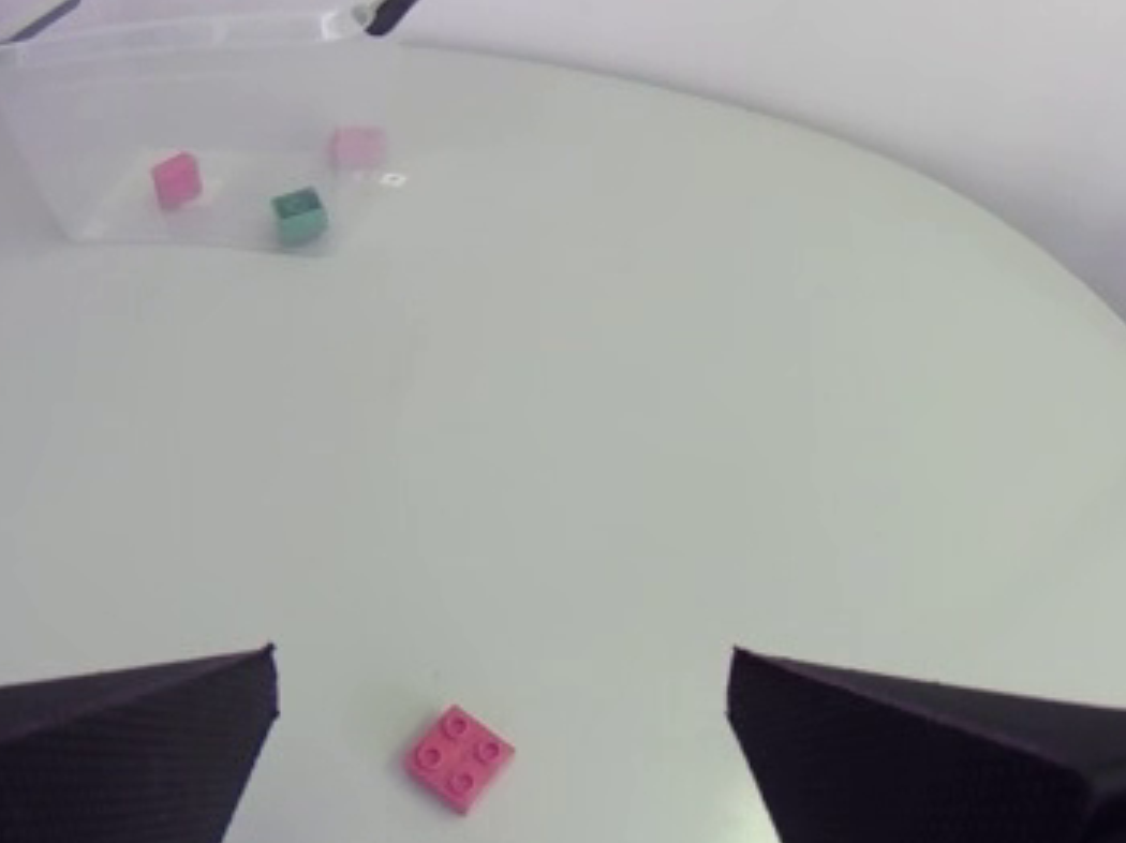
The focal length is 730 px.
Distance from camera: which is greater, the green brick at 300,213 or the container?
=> The green brick
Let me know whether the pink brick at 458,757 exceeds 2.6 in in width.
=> No
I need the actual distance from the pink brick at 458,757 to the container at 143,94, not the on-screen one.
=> Around 15.6 in
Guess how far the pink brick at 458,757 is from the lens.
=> Around 10.6 in
